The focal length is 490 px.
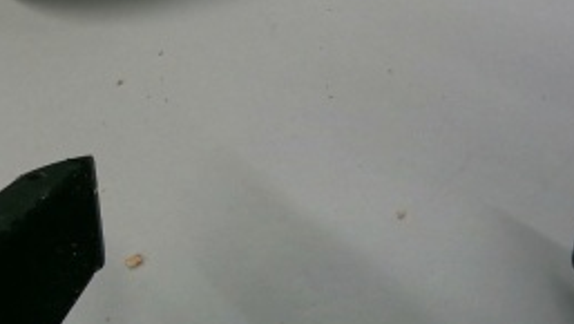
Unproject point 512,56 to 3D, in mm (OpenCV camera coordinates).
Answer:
(65, -30, 137)

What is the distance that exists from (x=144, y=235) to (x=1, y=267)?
68mm

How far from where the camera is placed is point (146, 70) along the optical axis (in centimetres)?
16.4

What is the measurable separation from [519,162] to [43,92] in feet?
0.501

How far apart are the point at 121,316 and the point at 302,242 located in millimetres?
48

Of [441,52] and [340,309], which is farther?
[441,52]

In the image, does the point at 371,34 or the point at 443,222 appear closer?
the point at 443,222

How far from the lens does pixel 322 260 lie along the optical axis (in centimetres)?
11.9

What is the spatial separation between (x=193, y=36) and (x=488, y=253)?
0.382ft

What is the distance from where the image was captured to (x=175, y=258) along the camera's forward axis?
0.126 meters

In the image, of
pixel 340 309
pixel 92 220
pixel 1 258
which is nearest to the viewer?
pixel 1 258

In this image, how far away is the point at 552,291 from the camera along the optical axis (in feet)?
0.345

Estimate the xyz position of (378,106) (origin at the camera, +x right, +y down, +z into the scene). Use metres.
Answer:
(0.026, -0.016, 0.138)

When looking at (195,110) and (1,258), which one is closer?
(1,258)

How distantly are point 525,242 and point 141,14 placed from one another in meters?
0.149

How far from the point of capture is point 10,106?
168mm

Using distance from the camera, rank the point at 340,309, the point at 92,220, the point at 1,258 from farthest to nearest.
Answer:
the point at 340,309, the point at 92,220, the point at 1,258

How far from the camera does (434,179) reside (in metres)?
0.123

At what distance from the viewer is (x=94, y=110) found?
15.9 centimetres

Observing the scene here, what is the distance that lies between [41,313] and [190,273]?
5.3cm

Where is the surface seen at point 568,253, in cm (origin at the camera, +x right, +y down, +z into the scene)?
(6.3, 2.0, 10.8)

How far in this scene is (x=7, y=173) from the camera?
0.152 m

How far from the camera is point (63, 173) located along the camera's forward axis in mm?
80
